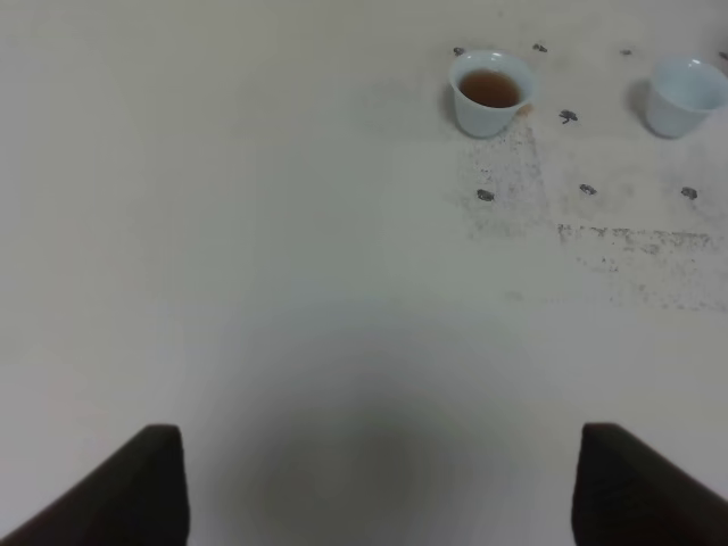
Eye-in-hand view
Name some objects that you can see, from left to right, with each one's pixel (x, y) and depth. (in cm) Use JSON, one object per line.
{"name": "small white cup", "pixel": [478, 121], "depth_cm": 46.4}
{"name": "small white cup", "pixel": [683, 92], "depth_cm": 49.7}

